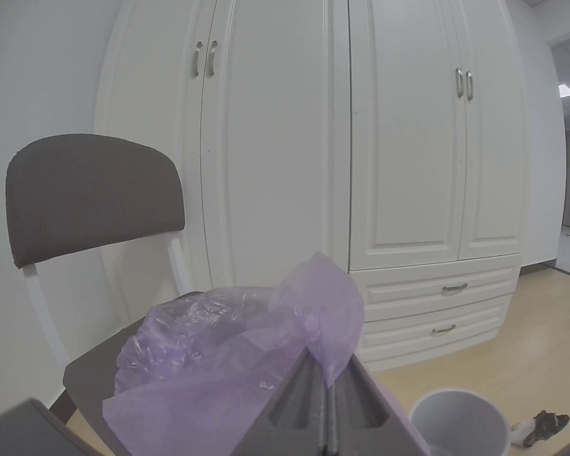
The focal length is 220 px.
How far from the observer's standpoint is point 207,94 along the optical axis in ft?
1.715

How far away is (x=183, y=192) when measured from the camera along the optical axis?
57.2cm

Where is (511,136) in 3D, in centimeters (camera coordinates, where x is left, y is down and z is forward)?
(-81.2, -36.0, 48.5)

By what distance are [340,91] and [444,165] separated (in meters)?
0.380

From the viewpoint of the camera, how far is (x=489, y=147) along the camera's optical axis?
0.503m

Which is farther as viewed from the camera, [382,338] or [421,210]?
[382,338]

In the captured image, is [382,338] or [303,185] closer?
[303,185]

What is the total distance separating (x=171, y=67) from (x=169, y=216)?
0.431m

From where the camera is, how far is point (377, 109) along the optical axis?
510 millimetres

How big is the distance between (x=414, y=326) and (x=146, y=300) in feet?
3.002

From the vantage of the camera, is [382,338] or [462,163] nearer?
[462,163]

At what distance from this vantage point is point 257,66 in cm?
50.5

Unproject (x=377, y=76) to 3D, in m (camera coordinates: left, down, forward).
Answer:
(-0.241, -0.432, 0.492)

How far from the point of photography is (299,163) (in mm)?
547

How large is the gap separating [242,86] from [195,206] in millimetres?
343

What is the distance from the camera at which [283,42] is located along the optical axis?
48.8 cm

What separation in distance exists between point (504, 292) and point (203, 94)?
1.300 meters

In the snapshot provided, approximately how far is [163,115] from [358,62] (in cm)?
55.8

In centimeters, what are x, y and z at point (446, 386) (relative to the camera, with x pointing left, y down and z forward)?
(-55.4, 57.7, 51.6)

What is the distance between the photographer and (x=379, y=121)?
20.35 inches

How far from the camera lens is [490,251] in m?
0.566
